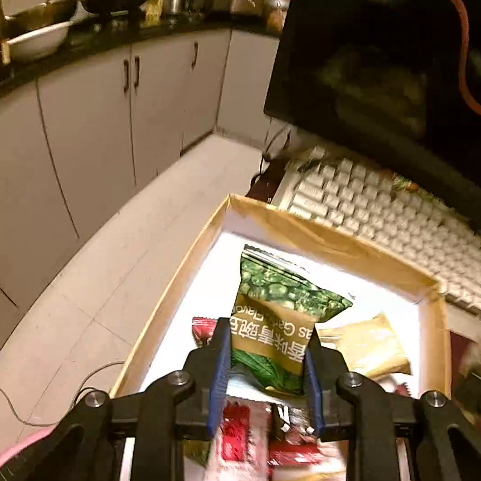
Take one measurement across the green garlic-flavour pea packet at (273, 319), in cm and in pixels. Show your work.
Actual size ≈ 5.0 cm
Opposite edges: (244, 372), (302, 268)
Apparent size = √((302 - 244)² + (372 - 268)²) = 119 px
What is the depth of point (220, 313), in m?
0.213
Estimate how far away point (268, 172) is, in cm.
33.8
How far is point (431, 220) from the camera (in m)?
0.313
